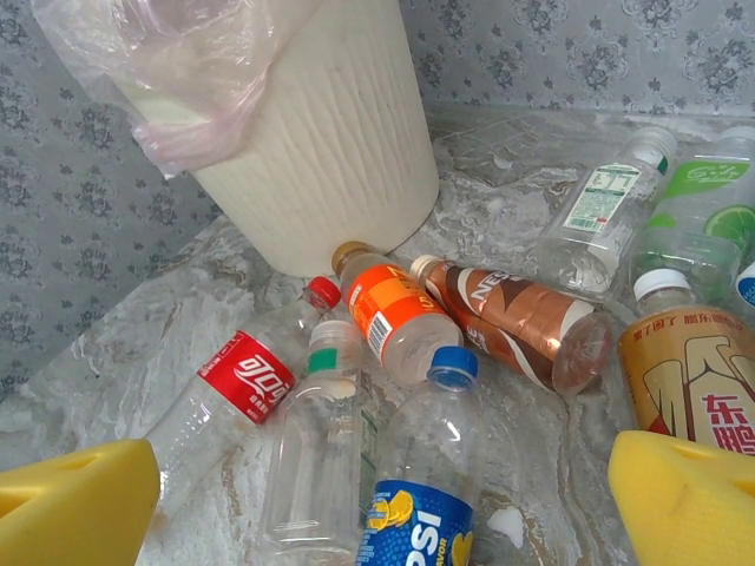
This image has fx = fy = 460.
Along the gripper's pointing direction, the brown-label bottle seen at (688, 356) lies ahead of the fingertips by 117mm.
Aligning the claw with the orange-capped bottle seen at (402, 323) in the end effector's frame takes 15mm right and 81mm down.
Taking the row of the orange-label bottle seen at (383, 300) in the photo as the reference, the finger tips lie below it.
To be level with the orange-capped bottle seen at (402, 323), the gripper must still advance 193mm.
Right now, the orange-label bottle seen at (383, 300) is 234mm from the gripper tips.
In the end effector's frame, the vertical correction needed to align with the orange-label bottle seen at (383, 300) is 78mm down.
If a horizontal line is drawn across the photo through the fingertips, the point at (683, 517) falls below it.
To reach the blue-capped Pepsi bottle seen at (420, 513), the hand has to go right.
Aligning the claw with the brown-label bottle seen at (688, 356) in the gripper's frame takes 151mm right and 56mm down.
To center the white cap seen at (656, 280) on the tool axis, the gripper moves 170mm right and 46mm down.
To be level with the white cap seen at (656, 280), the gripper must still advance 185mm.
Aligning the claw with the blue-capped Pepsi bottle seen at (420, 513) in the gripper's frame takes 20mm right and 125mm down.
